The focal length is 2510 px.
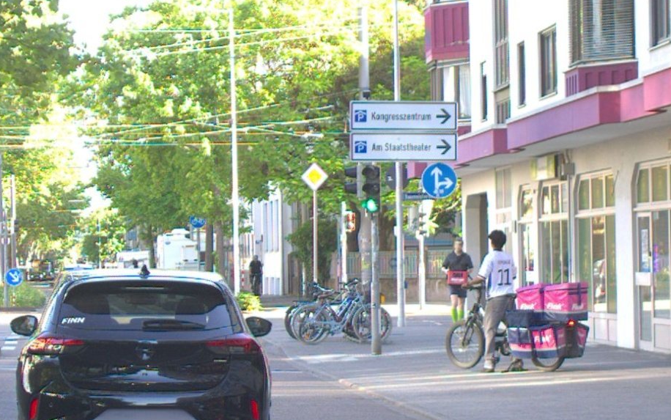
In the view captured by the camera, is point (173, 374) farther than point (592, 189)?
No

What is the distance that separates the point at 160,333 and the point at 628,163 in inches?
1051

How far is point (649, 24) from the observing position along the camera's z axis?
41.6 meters

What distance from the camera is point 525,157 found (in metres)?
48.6

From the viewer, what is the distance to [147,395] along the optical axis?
1571 centimetres

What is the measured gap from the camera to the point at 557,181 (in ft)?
159

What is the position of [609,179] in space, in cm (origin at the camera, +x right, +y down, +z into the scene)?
(473, -51, 4387)

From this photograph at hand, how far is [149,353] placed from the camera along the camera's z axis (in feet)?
51.8

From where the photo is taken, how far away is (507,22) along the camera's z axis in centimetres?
5453

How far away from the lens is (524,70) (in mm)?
52955

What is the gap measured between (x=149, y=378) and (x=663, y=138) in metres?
24.3

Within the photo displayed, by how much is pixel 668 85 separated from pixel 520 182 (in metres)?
20.3

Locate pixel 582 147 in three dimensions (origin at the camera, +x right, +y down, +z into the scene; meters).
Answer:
(4.36, -1.08, 44.70)

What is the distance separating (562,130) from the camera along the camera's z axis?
134 ft

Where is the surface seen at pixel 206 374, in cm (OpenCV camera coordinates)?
(-81, 103, 1578)

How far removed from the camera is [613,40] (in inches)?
1570

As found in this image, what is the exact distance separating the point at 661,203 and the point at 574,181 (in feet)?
24.8

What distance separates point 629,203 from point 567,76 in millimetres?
6196

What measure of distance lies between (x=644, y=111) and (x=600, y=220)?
9070mm
